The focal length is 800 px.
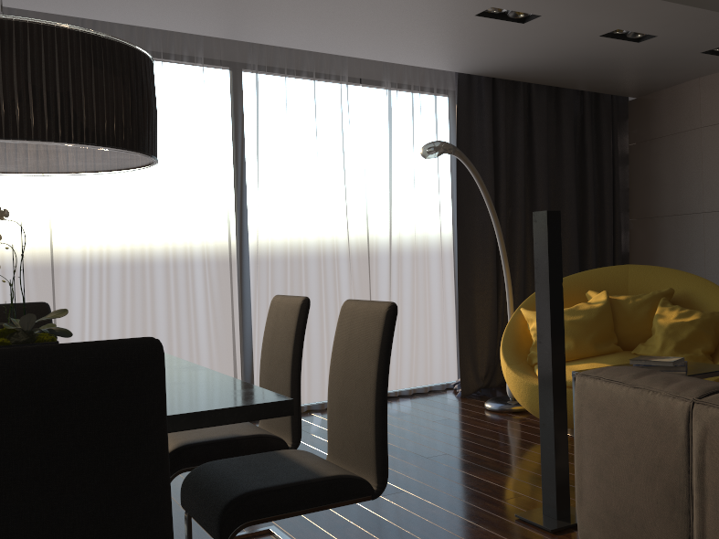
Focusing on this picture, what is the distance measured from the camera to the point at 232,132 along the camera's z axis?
5701 mm

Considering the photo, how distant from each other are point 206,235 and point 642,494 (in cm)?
385

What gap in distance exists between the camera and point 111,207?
534cm

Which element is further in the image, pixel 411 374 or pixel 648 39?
pixel 411 374

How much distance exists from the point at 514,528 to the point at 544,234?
119 centimetres

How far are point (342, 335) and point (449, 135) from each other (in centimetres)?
431

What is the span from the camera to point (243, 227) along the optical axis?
18.9ft

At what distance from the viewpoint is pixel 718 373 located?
3.30m

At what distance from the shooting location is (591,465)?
2.71m

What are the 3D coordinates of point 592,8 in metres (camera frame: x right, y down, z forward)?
(1.33, -1.50, 4.48)

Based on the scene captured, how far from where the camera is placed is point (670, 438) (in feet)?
7.54

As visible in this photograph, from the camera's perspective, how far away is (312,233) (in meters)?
5.99

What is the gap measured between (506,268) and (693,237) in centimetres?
191

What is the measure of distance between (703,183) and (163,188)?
4119 millimetres

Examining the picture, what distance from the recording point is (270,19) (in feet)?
15.6

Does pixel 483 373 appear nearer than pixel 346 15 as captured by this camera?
No

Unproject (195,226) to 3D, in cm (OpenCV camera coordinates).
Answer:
(-108, -29, 557)

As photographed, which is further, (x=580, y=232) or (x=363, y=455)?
(x=580, y=232)

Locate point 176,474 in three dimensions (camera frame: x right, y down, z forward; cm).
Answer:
(-61, 69, 283)

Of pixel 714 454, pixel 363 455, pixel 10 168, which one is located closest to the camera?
pixel 714 454

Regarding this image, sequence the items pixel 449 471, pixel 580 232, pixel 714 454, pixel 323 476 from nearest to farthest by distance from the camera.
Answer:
pixel 714 454 → pixel 323 476 → pixel 449 471 → pixel 580 232

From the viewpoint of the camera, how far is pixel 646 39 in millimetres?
5137

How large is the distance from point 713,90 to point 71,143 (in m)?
5.40
